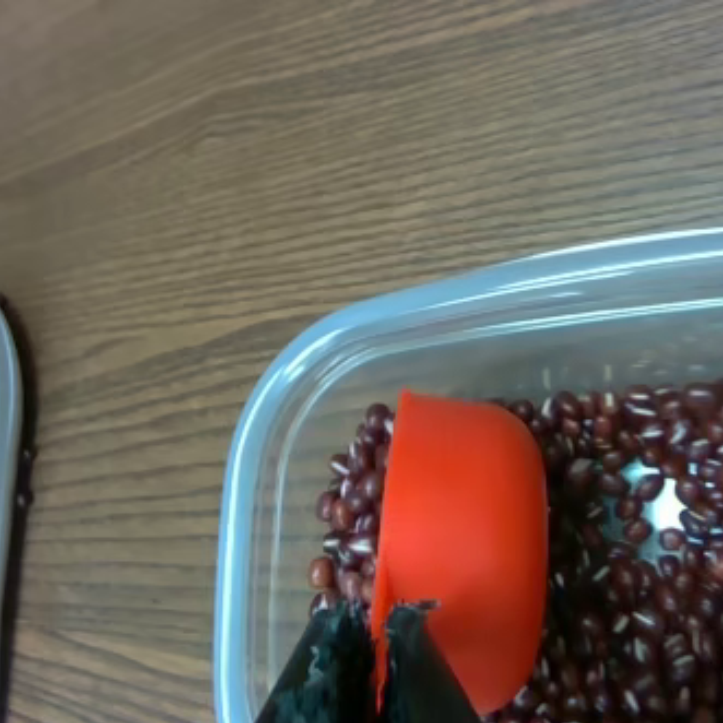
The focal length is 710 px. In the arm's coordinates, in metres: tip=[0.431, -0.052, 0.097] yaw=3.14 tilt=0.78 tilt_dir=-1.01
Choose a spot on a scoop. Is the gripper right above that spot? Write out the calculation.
Scoop: pixel (464, 542)
Where the gripper would land: (473, 625)
Gap right in the picture ≈ 0.000 m
Gap up in the picture ≈ 0.014 m
Picture right, in the arm's axes = (cos(yaw), sin(yaw)) = (cos(3.14), sin(3.14)) = (-1.000, 0.002)
Picture up, in the arm's axes = (-sin(yaw), cos(yaw)) = (-0.002, -1.000)
Move = gap right × picture right + gap up × picture up = 0.000 × (-1.000, 0.002) + 0.014 × (-0.002, -1.000) = (0.000, -0.014) m
Target = tip + move = (0.431, -0.052) + (0.000, -0.014) = (0.431, -0.066) m
Distance to move = √(0.000² + (-0.014)²) = 0.014 m
Lined up (within 0.02 m)? 0.014 < 0.02, so yes
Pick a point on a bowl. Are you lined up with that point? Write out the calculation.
Bowl: pixel (678, 306)
Where the gripper would land: (473, 625)
Gap right in the picture ≈ 0.036 m
Gap up in the picture ≈ 0.053 m
Picture right, in the arm's axes = (cos(yaw), sin(yaw)) = (cos(3.14), sin(3.14)) = (-1.000, 0.002)
Picture up, in the arm's axes = (-sin(yaw), cos(yaw)) = (-0.002, -1.000)
Move = gap right × picture right + gap up × picture up = 0.036 × (-1.000, 0.002) + 0.053 × (-0.002, -1.000) = (-0.036, -0.053) m
Target = tip + move = (0.431, -0.052) + (-0.036, -0.053) = (0.395, -0.105) m
Distance to move = √((-0.036)² + (-0.053)²) = 0.064 m
Lined up (within 0.02 m)? 0.064 ≥ 0.02, so no
